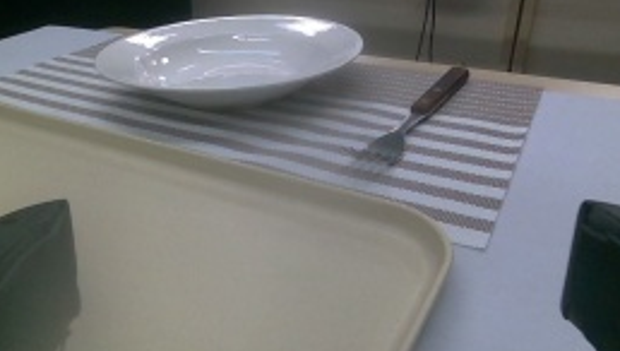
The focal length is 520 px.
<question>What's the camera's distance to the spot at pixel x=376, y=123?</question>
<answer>36.4cm</answer>
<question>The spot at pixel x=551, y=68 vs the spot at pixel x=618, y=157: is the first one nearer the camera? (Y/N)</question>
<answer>N</answer>
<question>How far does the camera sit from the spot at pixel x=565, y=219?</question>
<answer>26.0cm</answer>
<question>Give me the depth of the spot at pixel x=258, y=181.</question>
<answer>27.7cm</answer>
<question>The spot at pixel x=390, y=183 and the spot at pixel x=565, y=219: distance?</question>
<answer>8.7cm</answer>
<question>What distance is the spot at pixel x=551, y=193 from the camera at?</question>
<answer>28.0cm</answer>
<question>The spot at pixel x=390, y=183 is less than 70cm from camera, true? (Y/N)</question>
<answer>Y</answer>
